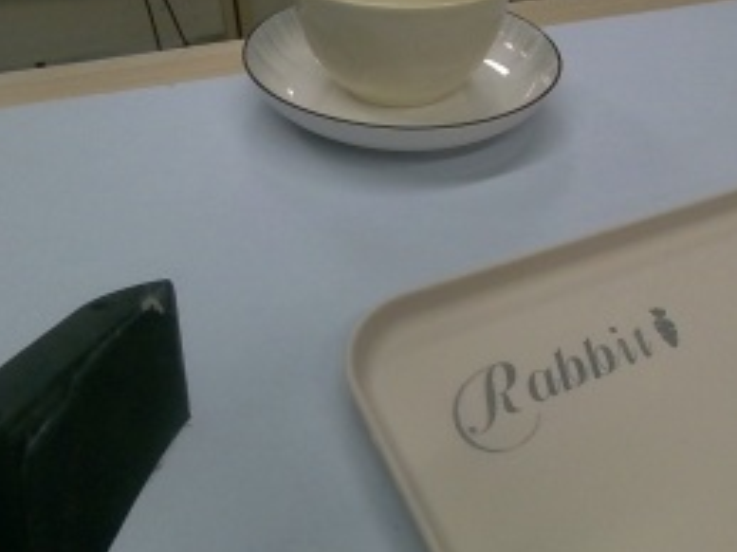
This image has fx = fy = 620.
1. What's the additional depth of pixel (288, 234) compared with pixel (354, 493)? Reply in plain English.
Pixel (288, 234) sits 3.4in further back.
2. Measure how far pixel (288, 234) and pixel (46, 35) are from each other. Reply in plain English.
Estimated: 51.5in.
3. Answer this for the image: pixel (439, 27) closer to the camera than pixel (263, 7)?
Yes.
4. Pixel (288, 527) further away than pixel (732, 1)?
No.
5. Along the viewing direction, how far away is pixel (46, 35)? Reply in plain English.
Around 51.6in.
